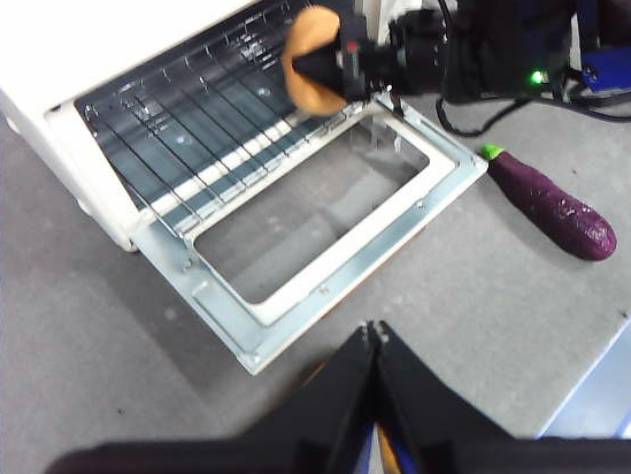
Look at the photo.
- How far must the end effector travel sideways and vertically to aim directly at the potato near <305, 35>? Use a full sentence.
- The end effector points straight at the potato near <305, 35> after shifting 5.7 centimetres left and 7.3 centimetres up.
- tcp to the potato near <305, 35> along the approach axis, how far
Use a full sentence.
- The forward offset of the potato near <305, 35> from the gripper's fingertips along the gripper's pointing direction is 35.3 centimetres.
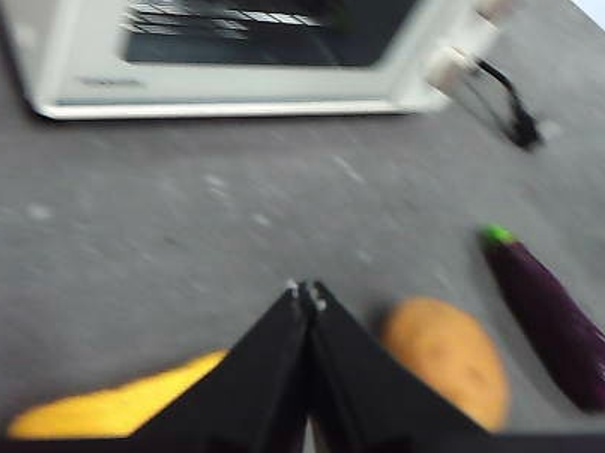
- How far must the end effector travel sideways and vertically to aim directly at the potato near <454, 359>? Use a full sentence.
- The end effector points straight at the potato near <454, 359> after shifting 8.3 centimetres right and 16.9 centimetres down.
- tcp to the potato near <454, 359> along the approach axis, how far
Use a full sentence.
- The forward offset of the potato near <454, 359> from the gripper's fingertips along the gripper's pointing direction is 22.3 centimetres.
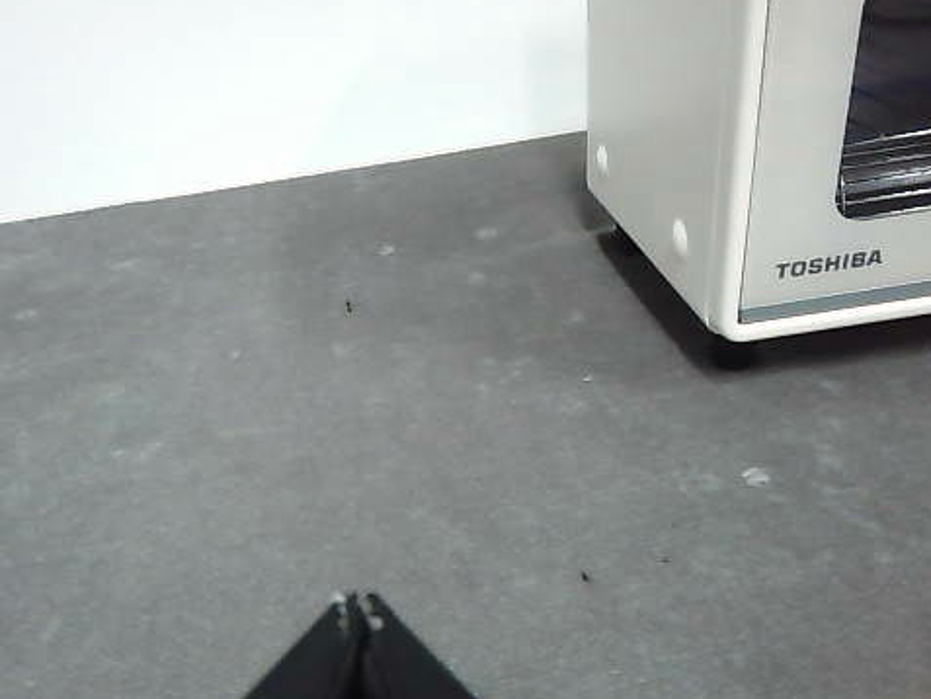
- How far must the end effector travel sideways and vertically to aim directly at the oven near <783, 151>? Use a full sentence.
- The end effector points straight at the oven near <783, 151> after shifting 15.4 centimetres right and 5.7 centimetres up.
- tcp to the oven near <783, 151> along the approach axis, how far
Use a full sentence.
- The forward offset of the oven near <783, 151> from the gripper's fingertips along the gripper's pointing direction is 23.7 centimetres.
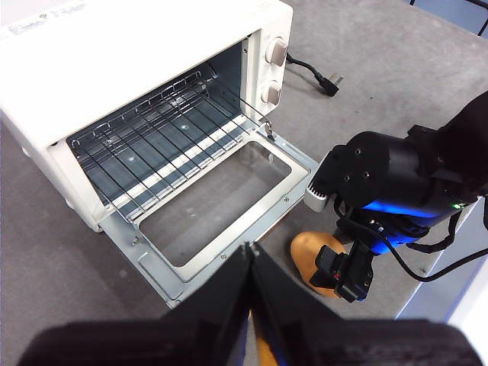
- tcp to the potato near <309, 255> along the approach axis, how far
Use a full sentence.
- The forward offset of the potato near <309, 255> from the gripper's fingertips along the gripper's pointing direction is 27.0 centimetres.
